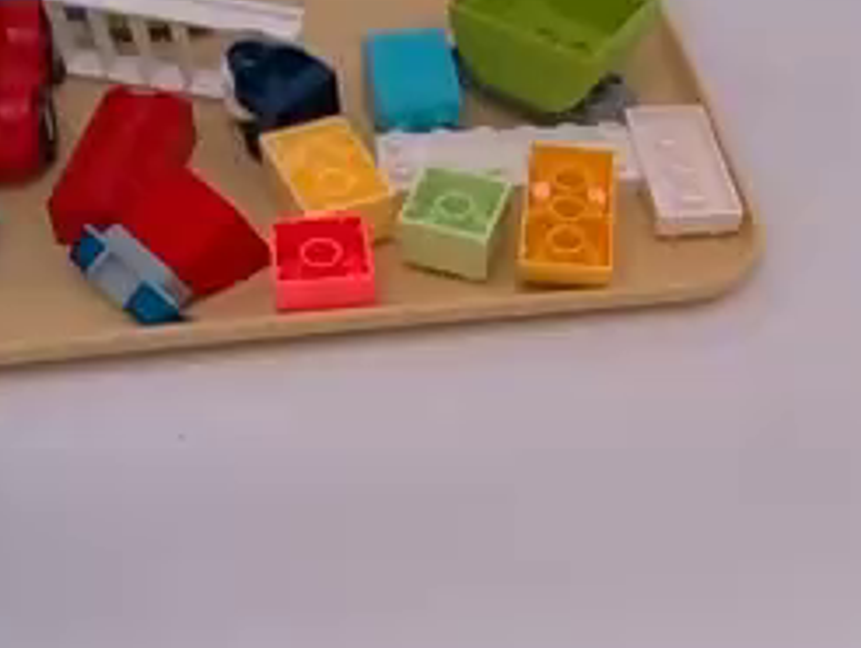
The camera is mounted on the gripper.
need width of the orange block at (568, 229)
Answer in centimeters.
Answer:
3.2
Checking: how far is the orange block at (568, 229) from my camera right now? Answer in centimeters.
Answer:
47.3
